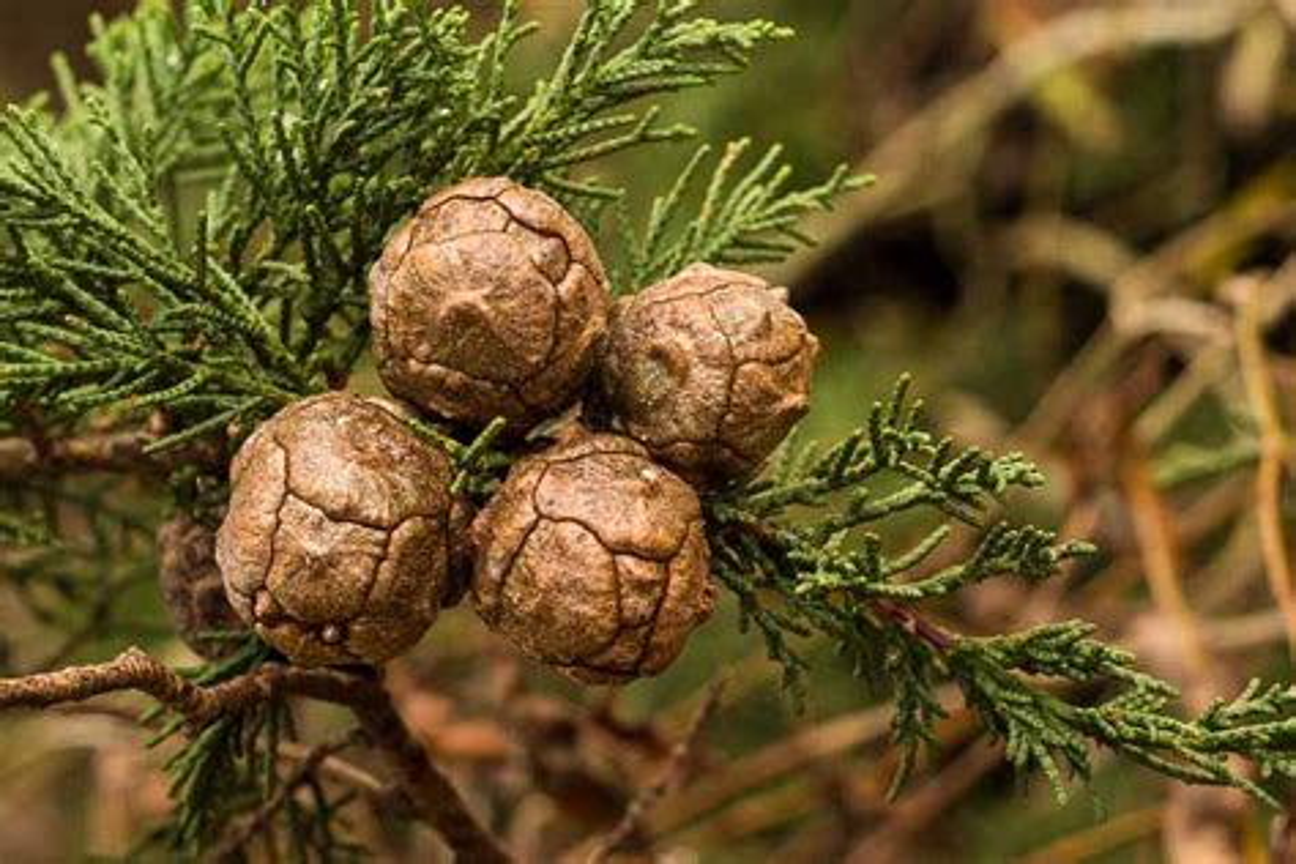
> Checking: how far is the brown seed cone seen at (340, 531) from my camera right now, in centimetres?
Approx. 28.8 centimeters
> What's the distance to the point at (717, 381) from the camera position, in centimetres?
Approx. 29.8 centimeters
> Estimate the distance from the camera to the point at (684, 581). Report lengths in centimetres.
Approx. 29.5 centimeters
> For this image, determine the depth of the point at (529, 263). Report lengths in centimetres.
Approx. 29.4 centimeters
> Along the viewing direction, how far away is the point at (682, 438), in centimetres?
Approx. 30.0 centimeters
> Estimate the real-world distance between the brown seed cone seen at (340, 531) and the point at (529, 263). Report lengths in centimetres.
Approx. 3.4 centimeters
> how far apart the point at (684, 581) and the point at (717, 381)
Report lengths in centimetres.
Approx. 2.2 centimeters
